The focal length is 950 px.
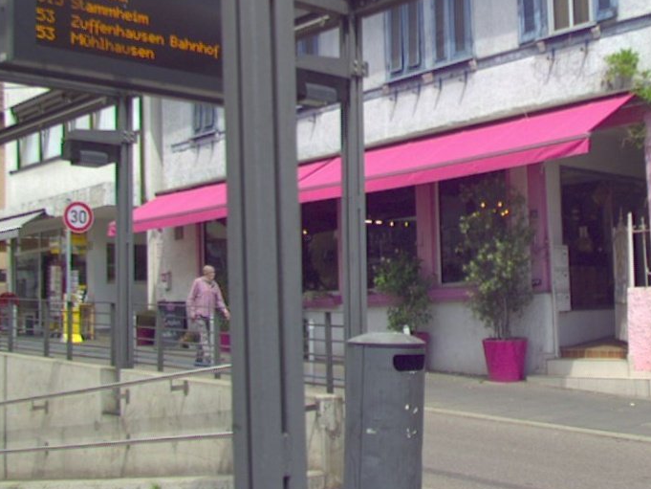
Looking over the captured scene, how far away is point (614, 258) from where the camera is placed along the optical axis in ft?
49.5

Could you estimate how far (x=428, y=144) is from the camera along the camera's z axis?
14.4 metres

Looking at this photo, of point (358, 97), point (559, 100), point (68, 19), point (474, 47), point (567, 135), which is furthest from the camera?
point (474, 47)

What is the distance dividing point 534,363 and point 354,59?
8.33m

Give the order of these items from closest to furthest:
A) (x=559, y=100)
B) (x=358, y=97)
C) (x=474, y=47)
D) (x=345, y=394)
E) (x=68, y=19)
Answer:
(x=68, y=19)
(x=358, y=97)
(x=345, y=394)
(x=559, y=100)
(x=474, y=47)

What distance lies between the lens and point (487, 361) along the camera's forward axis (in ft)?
47.0

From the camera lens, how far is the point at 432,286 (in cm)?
1497

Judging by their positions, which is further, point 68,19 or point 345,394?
point 345,394

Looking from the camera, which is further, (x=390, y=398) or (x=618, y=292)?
(x=618, y=292)

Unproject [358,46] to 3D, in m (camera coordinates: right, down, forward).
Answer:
(0.23, -1.26, 6.25)

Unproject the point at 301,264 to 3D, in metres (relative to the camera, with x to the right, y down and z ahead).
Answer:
(-0.40, 0.37, 18.10)

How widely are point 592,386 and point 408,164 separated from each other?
404 centimetres

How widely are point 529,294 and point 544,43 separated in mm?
3535

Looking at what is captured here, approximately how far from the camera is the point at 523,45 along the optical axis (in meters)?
13.9

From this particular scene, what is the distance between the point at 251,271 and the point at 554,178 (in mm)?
7195

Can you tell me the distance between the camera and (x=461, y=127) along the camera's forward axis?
14246 mm

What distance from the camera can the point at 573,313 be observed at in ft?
46.4

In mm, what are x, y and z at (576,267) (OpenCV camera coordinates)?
(4051, 355, 14941)

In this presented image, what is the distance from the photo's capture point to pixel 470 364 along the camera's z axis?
14.5 m

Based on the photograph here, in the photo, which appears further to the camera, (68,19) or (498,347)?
(498,347)

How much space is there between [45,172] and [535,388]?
17.7m

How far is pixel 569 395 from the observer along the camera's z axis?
11614 millimetres

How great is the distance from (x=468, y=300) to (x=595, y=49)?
13.2ft
